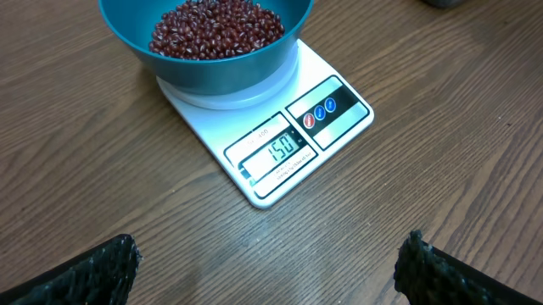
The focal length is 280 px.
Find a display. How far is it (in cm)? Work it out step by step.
Position in the image: (283, 146)
Opposite edges: (248, 172), (292, 139)
Span in pixels = √((292 - 248)² + (172 - 139)²) = 55 px
True span ≈ 5.1 cm
Depth = focal length · true span / span in pixels = 280 · 5.1 / 55 = 26.0 cm
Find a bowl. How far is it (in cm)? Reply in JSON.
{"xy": [219, 76], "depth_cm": 19.8}
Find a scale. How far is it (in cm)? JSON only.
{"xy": [272, 128], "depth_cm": 25.4}
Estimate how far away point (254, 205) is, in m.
0.23
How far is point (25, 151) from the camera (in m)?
0.26
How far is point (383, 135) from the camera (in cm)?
27.9
